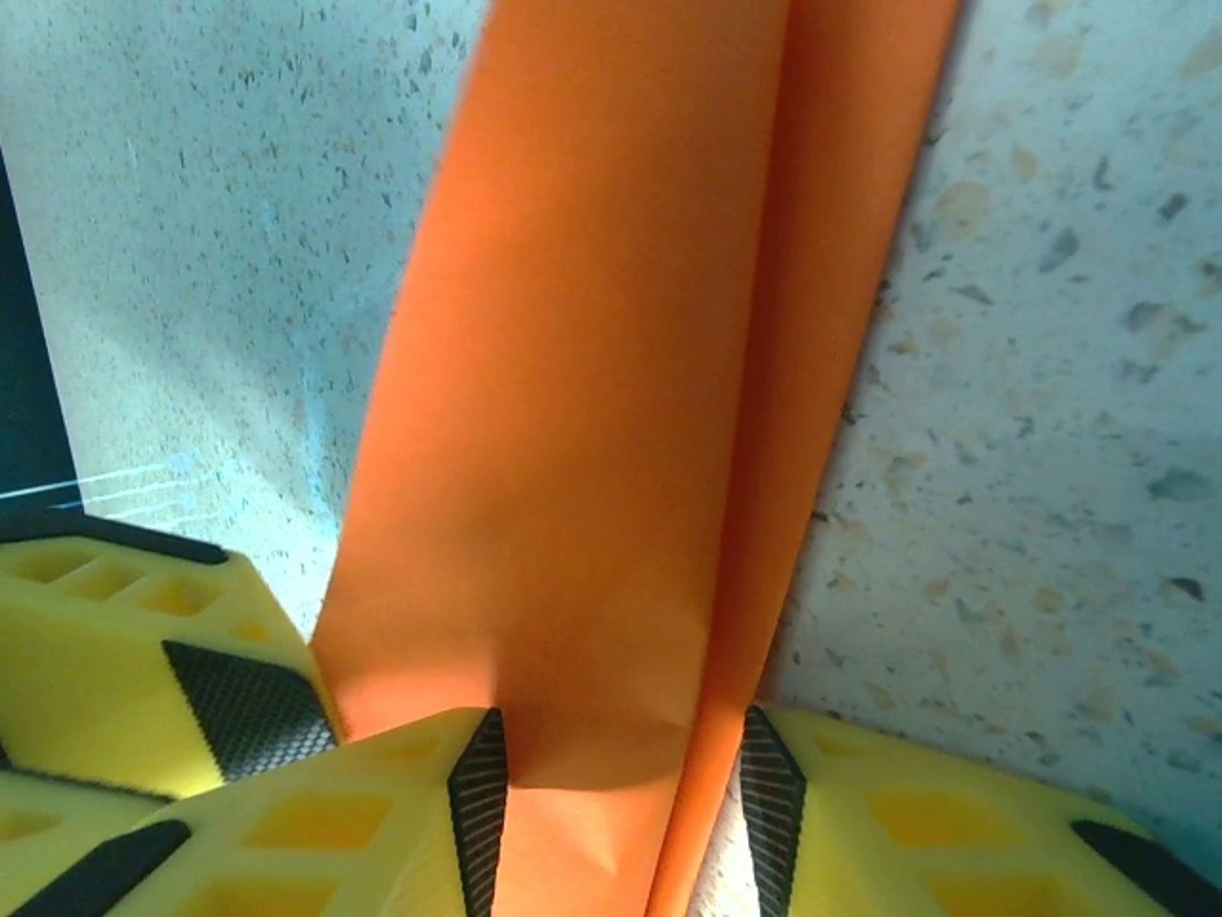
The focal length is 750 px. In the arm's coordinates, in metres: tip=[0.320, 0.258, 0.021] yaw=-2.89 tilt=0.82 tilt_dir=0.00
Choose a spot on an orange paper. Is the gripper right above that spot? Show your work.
Orange paper: at (608, 358)
Going straight down, the gripper lands at: (663, 720)
Gap right in the picture ~ -0.006 m
Gap up in the picture ~ 0.047 m
Picture right, in the arm's axes = (cos(yaw), sin(yaw)) = (cos(-2.89), sin(-2.89)) = (-0.969, -0.249)
Picture up, in the arm's axes = (-sin(yaw), cos(yaw)) = (0.249, -0.969)
Move = gap right * picture right + gap up * picture up = -0.006 * (-0.969, -0.249) + 0.047 * (0.249, -0.969) = (0.018, -0.044) m
Goal = tip + move = (0.320, 0.258) + (0.018, -0.044) = (0.338, 0.214) m
Length of the move = sqrt(0.018**2 + (-0.044)**2) = 0.048 m
Lined up (within 0.02 m)? 0.048 >= 0.02, so no
